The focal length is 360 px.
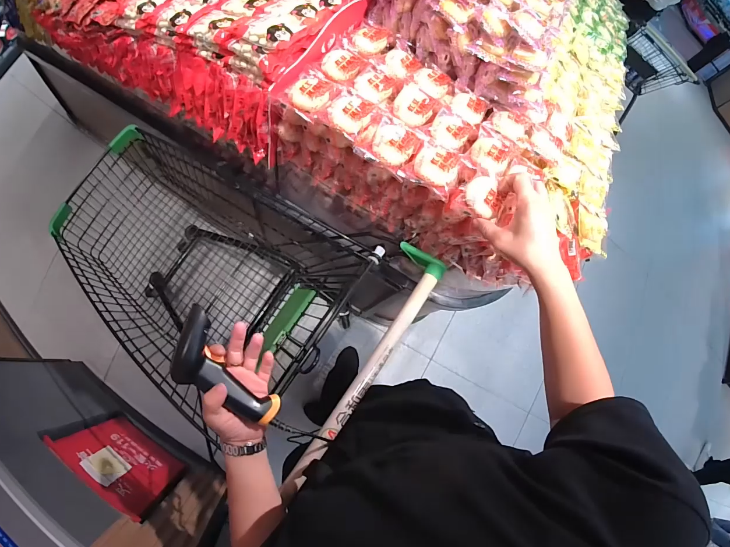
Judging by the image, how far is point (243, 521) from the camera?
0.373 meters

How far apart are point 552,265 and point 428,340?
1.134 metres

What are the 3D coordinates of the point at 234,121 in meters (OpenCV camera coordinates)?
(-0.220, -0.253, 0.533)

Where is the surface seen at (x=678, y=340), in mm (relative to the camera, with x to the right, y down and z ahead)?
(2275, 492, 1829)

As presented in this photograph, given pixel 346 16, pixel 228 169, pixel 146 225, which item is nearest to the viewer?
pixel 346 16

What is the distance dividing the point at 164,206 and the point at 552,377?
3.486 feet

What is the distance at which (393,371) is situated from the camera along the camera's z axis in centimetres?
143.7

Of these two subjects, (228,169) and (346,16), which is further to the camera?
(228,169)

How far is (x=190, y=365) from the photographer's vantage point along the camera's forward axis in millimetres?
386

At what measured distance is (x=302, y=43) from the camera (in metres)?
0.433

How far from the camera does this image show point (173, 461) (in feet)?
3.311

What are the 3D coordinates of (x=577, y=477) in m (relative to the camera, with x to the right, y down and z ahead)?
(0.155, 0.152, 0.199)

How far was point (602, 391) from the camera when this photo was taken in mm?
369

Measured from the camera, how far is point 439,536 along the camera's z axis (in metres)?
0.211

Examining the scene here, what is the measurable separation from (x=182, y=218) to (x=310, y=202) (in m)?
0.518

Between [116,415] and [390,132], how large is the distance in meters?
1.380

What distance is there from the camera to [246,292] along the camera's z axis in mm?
1031

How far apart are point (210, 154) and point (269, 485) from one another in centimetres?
72.4

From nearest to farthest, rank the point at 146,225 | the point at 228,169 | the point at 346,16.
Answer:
the point at 346,16 → the point at 228,169 → the point at 146,225

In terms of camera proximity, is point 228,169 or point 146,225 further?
point 146,225

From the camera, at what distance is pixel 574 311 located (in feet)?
1.221

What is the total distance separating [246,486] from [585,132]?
2.608 ft
